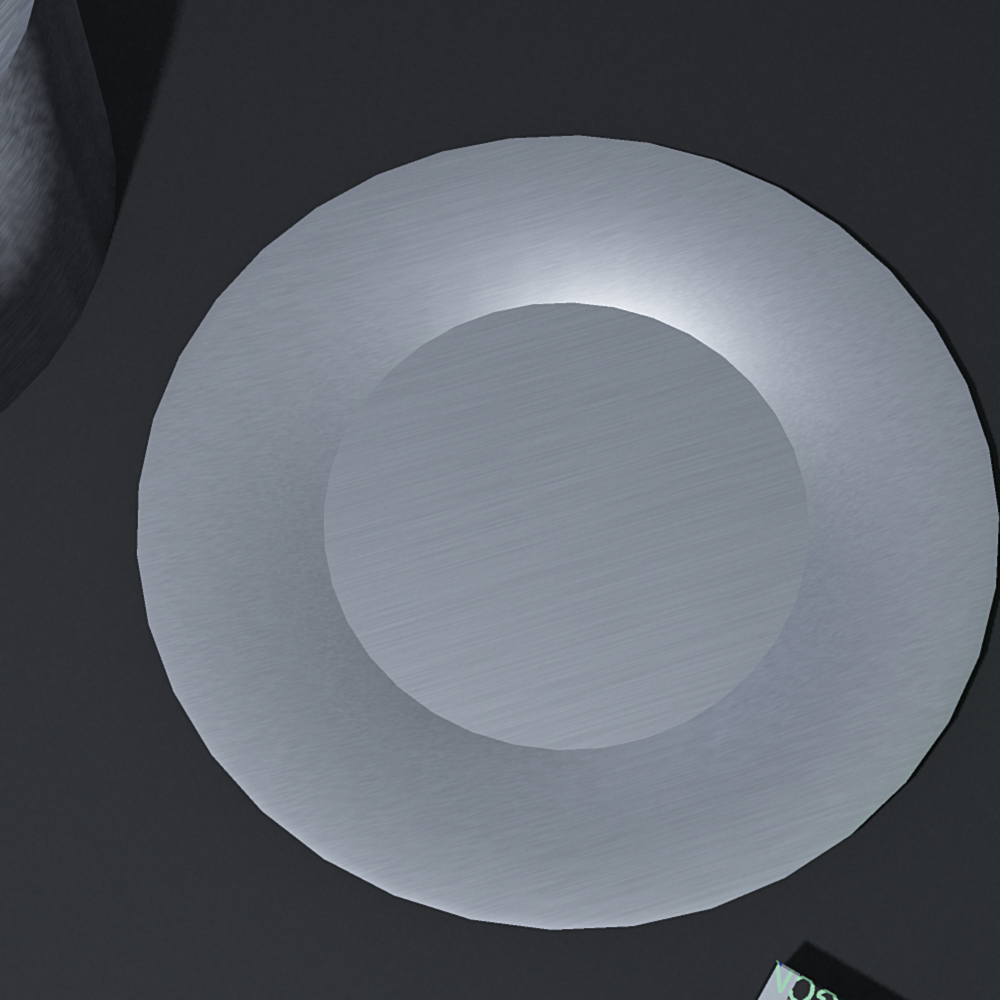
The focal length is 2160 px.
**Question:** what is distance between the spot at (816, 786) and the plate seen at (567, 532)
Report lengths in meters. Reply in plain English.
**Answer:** 0.095 metres or so.

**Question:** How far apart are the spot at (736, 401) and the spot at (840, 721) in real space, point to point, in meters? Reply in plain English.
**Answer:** Somewhere around 0.097 metres.

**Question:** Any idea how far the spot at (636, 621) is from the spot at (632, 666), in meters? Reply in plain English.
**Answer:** It's about 0.013 metres.

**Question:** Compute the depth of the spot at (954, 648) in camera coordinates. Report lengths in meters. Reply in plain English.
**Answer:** I'd say 0.553 metres.

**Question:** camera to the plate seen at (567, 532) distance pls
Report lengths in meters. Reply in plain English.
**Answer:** Depth: 0.577 metres.

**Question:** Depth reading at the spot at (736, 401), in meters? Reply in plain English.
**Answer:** Somewhere near 0.592 metres.

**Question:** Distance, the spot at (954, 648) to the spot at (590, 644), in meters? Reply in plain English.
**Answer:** Roughly 0.093 metres in a straight line.

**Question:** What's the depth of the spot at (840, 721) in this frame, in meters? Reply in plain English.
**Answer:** 0.548 metres, roughly.

